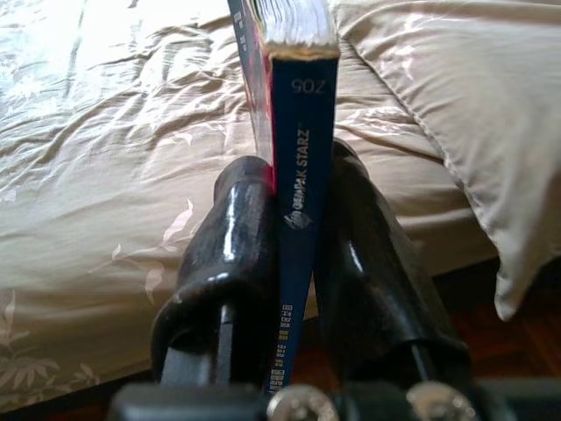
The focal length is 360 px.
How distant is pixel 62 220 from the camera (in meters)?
0.493

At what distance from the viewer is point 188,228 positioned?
0.458m

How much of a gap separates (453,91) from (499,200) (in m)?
0.148

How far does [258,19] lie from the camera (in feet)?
0.216

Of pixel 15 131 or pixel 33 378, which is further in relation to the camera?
pixel 15 131

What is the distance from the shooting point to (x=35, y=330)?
43.7 cm

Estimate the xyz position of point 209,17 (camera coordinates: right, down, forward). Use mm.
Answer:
(-156, -429, 788)

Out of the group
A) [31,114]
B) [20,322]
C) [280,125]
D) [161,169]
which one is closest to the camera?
[280,125]

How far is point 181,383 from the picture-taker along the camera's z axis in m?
0.065

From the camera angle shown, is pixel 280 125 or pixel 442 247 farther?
pixel 442 247

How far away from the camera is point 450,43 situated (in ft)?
1.487

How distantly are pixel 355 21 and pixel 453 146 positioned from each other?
0.996 feet

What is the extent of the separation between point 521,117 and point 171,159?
0.457m

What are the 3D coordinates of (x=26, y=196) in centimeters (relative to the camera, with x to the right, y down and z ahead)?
(-38.1, -1.5, 52.9)

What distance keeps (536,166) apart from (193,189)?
0.407 metres

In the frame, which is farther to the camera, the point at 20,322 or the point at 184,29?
the point at 184,29

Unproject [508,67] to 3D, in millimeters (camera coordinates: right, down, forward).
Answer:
(270, -163, 404)

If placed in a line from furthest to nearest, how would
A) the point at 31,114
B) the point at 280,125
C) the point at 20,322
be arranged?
the point at 31,114, the point at 20,322, the point at 280,125

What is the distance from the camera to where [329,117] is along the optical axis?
61 mm

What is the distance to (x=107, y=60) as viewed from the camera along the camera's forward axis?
736 millimetres

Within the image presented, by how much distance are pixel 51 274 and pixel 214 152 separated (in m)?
0.272

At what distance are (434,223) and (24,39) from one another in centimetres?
98.0

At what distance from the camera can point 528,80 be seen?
387 mm
